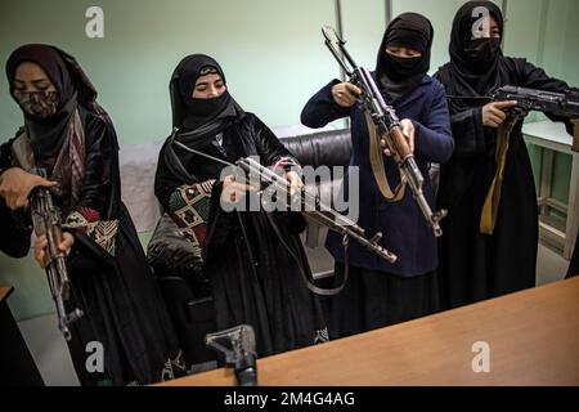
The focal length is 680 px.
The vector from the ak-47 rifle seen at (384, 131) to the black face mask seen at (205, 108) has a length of 0.6 m.
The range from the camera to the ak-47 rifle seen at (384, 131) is 2.2 m.
